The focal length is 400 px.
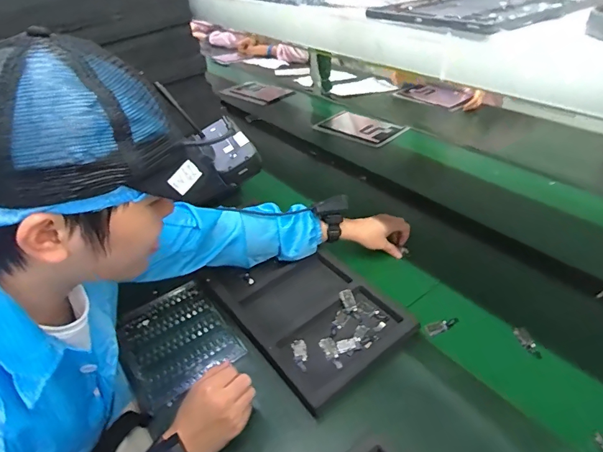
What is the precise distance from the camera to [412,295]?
30.33 inches

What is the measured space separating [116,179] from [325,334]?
439mm

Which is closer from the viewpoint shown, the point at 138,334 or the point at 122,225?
the point at 122,225

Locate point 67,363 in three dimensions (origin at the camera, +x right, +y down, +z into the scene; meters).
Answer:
(-0.265, 0.156, 0.456)

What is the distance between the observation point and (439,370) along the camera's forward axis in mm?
620

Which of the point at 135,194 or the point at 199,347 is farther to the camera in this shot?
the point at 199,347

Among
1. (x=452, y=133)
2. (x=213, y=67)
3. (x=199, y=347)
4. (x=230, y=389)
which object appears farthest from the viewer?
(x=213, y=67)

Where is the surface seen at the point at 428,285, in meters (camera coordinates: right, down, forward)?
(0.245, 0.116, 0.783)

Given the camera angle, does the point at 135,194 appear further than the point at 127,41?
No

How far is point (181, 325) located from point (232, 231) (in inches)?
7.90

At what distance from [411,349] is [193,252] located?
1.277 feet

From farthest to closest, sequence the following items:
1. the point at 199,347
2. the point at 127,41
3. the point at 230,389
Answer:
the point at 127,41, the point at 199,347, the point at 230,389

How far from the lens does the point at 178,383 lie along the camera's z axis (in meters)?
0.631

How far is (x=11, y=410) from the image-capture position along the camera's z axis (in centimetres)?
38.3

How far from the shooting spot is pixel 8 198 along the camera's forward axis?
12.27 inches

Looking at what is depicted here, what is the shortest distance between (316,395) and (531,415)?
0.968ft

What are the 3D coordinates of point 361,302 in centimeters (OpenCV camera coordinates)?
(10.6, 13.4, 71.1)

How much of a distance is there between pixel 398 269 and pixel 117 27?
71.7 centimetres

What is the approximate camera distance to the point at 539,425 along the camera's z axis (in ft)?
1.763

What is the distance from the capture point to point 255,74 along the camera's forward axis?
2015 mm

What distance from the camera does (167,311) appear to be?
759mm

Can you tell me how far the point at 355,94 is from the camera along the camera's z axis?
1706mm

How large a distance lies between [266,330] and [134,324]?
0.834ft
